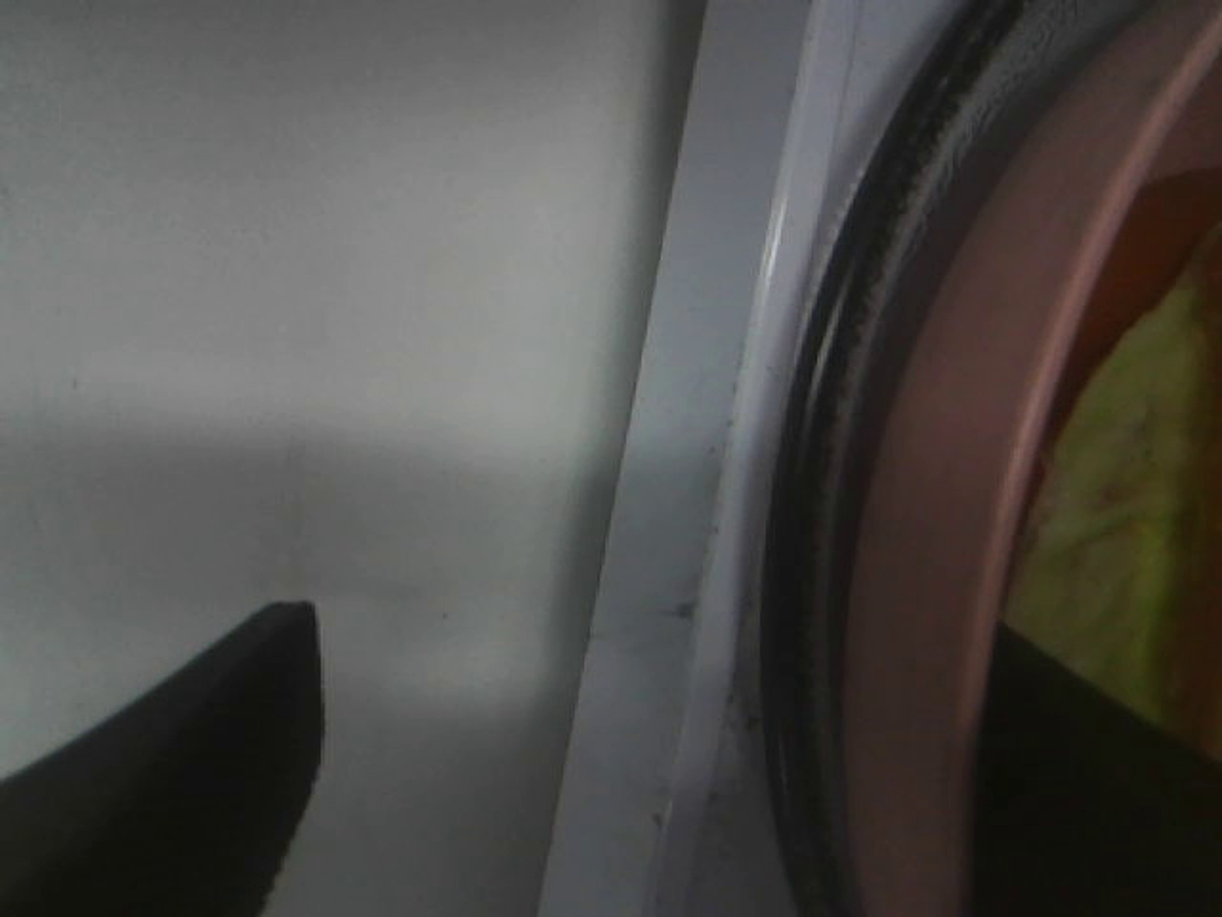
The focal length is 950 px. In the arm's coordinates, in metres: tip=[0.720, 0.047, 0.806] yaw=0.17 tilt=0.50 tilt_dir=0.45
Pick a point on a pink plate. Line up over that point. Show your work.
Pink plate: pixel (955, 478)
Where the gripper would land: (461, 536)
Offset right in the image ≈ 0.034 m
Offset up in the image ≈ 0.027 m
Image right, in the arm's axes = (cos(yaw), sin(yaw)) = (cos(0.17), sin(0.17)) = (0.986, 0.169)
Image up, in the arm's axes = (-sin(yaw), cos(yaw)) = (-0.169, 0.986)
Move = offset right * image right + offset up * image up = 0.034 * (0.986, 0.169) + 0.027 * (-0.169, 0.986) = (0.029, 0.032) m
Target = tip + move = (0.720, 0.047) + (0.029, 0.032) = (0.749, 0.079) m
Length of the move = sqrt(0.029^2 + 0.032^2) = 0.043 m
Lined up before the move (within 0.02 m)? 0.043 >= 0.02, so no
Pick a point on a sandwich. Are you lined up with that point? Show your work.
Sandwich: pixel (1125, 478)
Where the gripper would land: (461, 536)
Offset right in the image ≈ 0.070 m
Offset up in the image ≈ 0.020 m
Image right, in the arm's axes = (cos(yaw), sin(yaw)) = (cos(0.17), sin(0.17)) = (0.986, 0.169)
Image up, in the arm's axes = (-sin(yaw), cos(yaw)) = (-0.169, 0.986)
Move = offset right * image right + offset up * image up = 0.070 * (0.986, 0.169) + 0.020 * (-0.169, 0.986) = (0.066, 0.032) m
Target = tip + move = (0.720, 0.047) + (0.066, 0.032) = (0.786, 0.079) m
Length of the move = sqrt(0.066^2 + 0.032^2) = 0.073 m
Lined up (within 0.02 m)? 0.073 >= 0.02, so no
